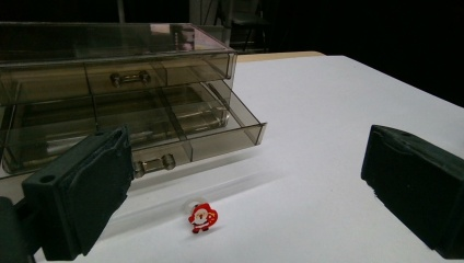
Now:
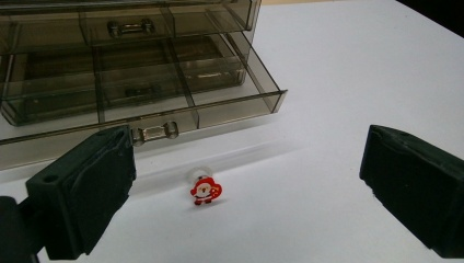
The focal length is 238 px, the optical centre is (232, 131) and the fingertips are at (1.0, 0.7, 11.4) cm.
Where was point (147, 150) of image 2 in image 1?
[143, 187]
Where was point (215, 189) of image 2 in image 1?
[211, 214]
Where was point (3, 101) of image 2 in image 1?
[4, 148]
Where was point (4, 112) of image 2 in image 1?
[3, 159]
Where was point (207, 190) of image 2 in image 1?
[204, 217]
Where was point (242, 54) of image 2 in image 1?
[223, 98]
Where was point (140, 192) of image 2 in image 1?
[138, 226]
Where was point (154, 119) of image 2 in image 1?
[152, 153]
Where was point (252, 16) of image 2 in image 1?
[230, 67]
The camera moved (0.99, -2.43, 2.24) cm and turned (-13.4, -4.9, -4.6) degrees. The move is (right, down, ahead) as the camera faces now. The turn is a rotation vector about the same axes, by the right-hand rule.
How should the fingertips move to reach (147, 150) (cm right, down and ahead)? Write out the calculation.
Match in image 1: (143, 187)
Lens distortion: small
With the camera's turn undone = (143, 187) rotated by (13.4, 4.9, 4.6) degrees = (166, 124)
Shift in y = 124 − 150 = -26 px
Pixels from centre = 124 − 131 = -7 px
Depth = (focal length × move down − pixels from centre × move ahead) / shift = (238 × (-2.43) − (-7) × 2.24) / (-26) = (-578.34 − (-15.68)) / (-26) = -562.66 / (-26) = 21.6 cm
Right of the camera = (x − centre x) × depth / focal length = (147 − 232) × 21.6 / 238 = -7.7 cm
Down from the camera = (y − centre y) × depth / focal length = (150 − 131) × 21.6 / 238 = 1.7 cm
From the fingertips = (right, down, depth) − fingertips = (-7.7, 1.7, 21.6) − (1.0, 0.7, 11.4) = (-8.7, 1.0, 10.2) cm
Would the fingertips close on that exact spot? no
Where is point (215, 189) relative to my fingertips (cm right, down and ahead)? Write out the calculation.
Match in image 1: (211, 214)
Lens distortion: small
With the camera's turn undone = (211, 214) rotated by (13.4, 4.9, 4.6) degrees = (228, 154)
Shift in y = 154 − 189 = -35 px
Pixels from centre = 154 − 131 = 23 px
Depth = (focal length × move down − pixels from centre × move ahead) / shift = (238 × (-2.43) − 23 × 2.24) / (-35) = (-578.34 − 51.52) / (-35) = -629.86 / (-35) = 18.0 cm
Right of the camera = (x − centre x) × depth / focal length = (215 − 232) × 18.0 / 238 = -1.3 cm
Down from the camera = (y − centre y) × depth / focal length = (189 − 131) × 18.0 / 238 = 4.4 cm
From the fingertips = (right, down, depth) − fingertips = (-1.3, 4.4, 18.0) − (1.0, 0.7, 11.4) = (-2.3, 3.7, 6.6) cm
Would the fingertips close on that exact spot? no
